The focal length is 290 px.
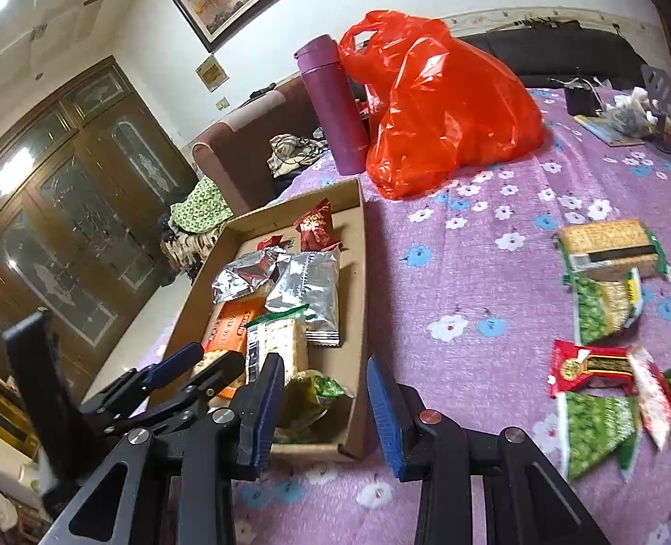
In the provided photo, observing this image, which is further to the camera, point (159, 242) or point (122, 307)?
point (159, 242)

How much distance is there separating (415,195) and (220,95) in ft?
8.41

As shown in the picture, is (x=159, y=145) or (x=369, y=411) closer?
(x=369, y=411)

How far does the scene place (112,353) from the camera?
2272mm

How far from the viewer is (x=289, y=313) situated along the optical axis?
0.722 feet

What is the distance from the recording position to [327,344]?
0.22m

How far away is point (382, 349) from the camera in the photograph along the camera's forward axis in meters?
0.21

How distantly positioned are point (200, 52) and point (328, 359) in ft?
8.91

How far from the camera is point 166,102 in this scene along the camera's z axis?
92.04 inches

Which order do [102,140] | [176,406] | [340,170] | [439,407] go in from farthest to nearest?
1. [102,140]
2. [340,170]
3. [439,407]
4. [176,406]

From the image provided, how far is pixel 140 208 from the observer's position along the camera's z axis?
255.5 centimetres

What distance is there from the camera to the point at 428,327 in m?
0.20

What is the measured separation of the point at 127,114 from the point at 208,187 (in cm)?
188.4

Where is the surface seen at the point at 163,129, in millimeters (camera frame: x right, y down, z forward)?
(-1970, -1696, 2637)

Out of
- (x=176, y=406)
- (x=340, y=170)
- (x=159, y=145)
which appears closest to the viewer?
(x=176, y=406)

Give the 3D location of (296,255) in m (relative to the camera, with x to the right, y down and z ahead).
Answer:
(-0.037, -0.016, 0.277)

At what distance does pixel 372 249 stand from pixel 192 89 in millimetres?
2870

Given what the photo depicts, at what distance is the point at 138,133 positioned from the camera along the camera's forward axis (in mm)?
2389

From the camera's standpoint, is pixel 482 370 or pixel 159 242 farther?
pixel 159 242

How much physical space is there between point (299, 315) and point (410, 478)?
16.4 cm

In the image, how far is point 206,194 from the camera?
5.921ft

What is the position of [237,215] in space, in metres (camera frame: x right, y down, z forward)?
(-0.528, -0.314, 1.490)

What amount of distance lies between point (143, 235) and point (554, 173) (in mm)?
3329
